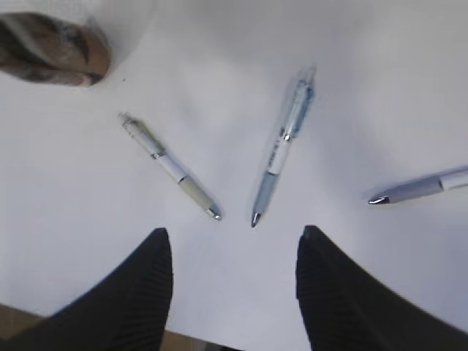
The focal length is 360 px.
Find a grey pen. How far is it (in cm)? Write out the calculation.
Pixel: (420, 187)
Endpoints: (416, 179), (421, 197)
Size in the image = √((421 − 416)² + (197 − 179)²) = 19 px
Actual size ≈ 1.5 cm
Depth = focal length × actual size / size in the image = 360 × 1.5 / 19 = 28.4 cm
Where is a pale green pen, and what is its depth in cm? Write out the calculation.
Pixel: (169, 166)
Endpoints: (122, 113), (217, 219)
Size in the image = √((217 − 122)² + (219 − 113)²) = 142 px
Actual size ≈ 14.9 cm
Depth = focal length × actual size / size in the image = 360 × 14.9 / 142 = 37.8 cm
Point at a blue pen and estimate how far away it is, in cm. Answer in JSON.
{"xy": [281, 146], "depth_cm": 32.0}
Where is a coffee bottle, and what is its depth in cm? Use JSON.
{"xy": [51, 50], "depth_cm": 30.0}
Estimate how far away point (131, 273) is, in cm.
8.7
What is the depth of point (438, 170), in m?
0.291
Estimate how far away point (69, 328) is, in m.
0.066
